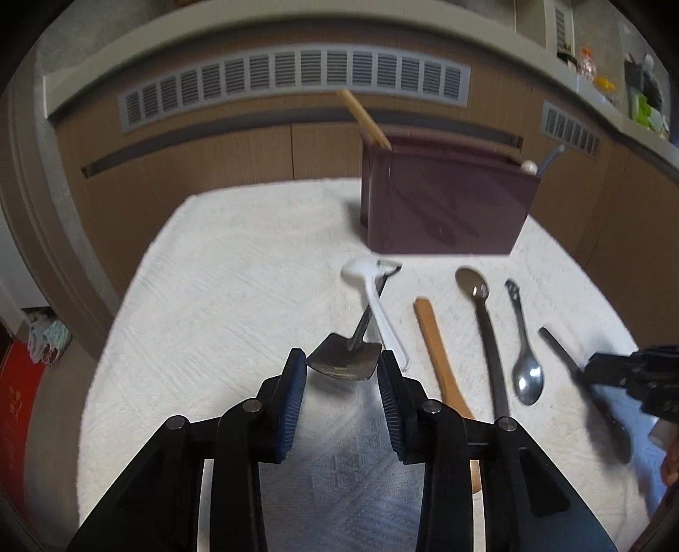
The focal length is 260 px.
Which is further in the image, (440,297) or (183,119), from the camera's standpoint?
(183,119)

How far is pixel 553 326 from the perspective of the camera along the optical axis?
0.182 m

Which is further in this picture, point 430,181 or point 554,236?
point 554,236

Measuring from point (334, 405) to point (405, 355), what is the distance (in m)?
0.058

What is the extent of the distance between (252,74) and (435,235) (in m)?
0.341

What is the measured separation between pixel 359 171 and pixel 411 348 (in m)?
0.330

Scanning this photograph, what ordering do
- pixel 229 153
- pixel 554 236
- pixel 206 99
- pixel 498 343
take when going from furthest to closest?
1. pixel 554 236
2. pixel 229 153
3. pixel 206 99
4. pixel 498 343

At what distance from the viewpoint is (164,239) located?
0.261 meters

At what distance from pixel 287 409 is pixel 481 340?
0.519 feet

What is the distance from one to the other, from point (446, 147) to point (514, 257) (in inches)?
5.89

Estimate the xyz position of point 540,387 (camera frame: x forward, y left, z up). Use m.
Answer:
(0.140, -0.147, -0.074)

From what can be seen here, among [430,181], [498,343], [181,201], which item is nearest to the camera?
[498,343]

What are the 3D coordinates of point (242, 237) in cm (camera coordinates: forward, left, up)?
(26.8, 10.7, 5.5)

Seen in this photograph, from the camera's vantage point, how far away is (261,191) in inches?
14.37

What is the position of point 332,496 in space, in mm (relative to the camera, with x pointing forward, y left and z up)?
(103, 4, -108)

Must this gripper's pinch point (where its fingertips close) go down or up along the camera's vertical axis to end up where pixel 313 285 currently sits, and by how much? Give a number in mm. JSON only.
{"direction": "up", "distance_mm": 36}

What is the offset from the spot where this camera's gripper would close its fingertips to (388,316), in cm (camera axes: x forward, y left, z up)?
(6.2, -3.6, 1.2)

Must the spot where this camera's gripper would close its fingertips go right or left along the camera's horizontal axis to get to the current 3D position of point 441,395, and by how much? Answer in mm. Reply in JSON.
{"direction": "right", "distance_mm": 63}

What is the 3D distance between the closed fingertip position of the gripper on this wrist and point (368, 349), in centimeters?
2.0

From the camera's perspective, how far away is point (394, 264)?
24.0cm

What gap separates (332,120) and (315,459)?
41.9cm

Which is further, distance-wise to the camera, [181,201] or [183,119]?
[181,201]

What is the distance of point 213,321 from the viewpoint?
0.606ft

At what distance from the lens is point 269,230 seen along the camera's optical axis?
27.8 cm

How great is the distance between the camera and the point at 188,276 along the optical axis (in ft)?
0.723

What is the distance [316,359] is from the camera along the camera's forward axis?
0.137m

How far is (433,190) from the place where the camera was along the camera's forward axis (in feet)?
0.664
